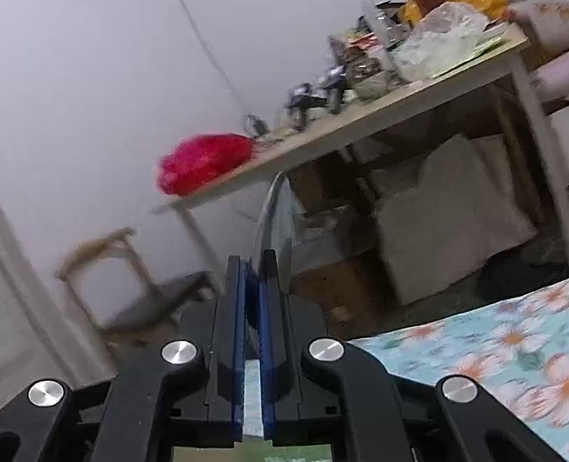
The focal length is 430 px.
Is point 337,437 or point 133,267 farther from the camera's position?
point 133,267

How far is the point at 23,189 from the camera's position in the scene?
1485 mm

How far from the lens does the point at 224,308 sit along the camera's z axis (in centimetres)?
10.0

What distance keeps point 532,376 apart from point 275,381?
33.6cm

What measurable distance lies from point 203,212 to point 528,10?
1833mm

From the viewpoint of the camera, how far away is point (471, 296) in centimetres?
132.2

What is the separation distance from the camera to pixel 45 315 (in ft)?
5.205

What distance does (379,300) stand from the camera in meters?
1.498

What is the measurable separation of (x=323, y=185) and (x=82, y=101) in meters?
1.187

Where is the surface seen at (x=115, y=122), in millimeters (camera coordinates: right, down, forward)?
(-805, -504, 1897)

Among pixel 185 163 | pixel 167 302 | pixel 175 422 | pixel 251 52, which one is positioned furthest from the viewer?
pixel 251 52

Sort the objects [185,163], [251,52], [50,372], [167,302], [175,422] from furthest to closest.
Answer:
[251,52] → [50,372] → [167,302] → [185,163] → [175,422]

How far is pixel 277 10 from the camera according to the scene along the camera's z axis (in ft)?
7.097

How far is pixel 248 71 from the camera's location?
8.011ft

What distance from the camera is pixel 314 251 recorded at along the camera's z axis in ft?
4.572

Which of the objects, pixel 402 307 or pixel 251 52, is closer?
pixel 402 307

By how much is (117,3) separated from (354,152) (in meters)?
1.567

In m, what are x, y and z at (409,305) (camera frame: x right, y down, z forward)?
(0.445, 0.271, 1.475)

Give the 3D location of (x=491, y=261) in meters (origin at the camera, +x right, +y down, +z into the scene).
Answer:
(0.735, 0.128, 1.414)

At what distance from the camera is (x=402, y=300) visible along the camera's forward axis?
148.5 cm

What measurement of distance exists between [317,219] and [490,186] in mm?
639

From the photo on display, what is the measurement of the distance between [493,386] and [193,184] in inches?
42.64

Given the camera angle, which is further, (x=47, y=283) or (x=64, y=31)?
(x=64, y=31)
